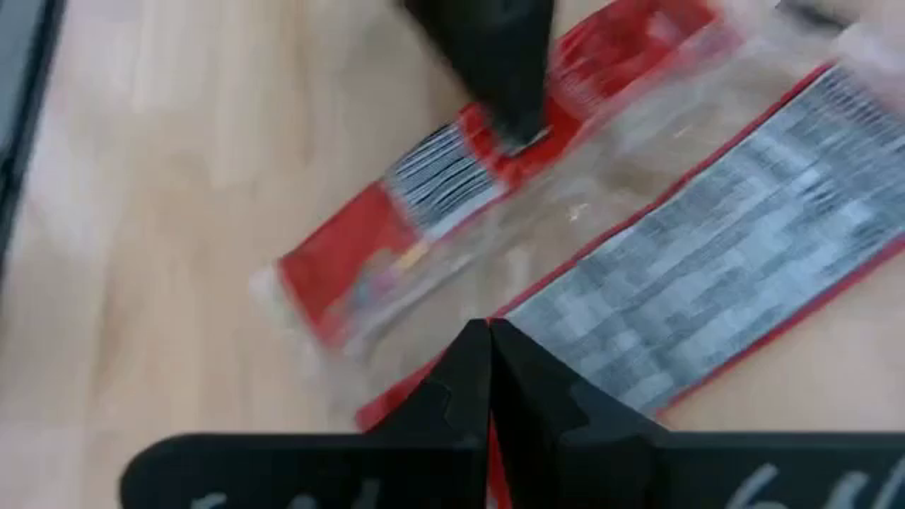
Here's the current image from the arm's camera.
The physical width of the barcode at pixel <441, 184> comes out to 3 cm.
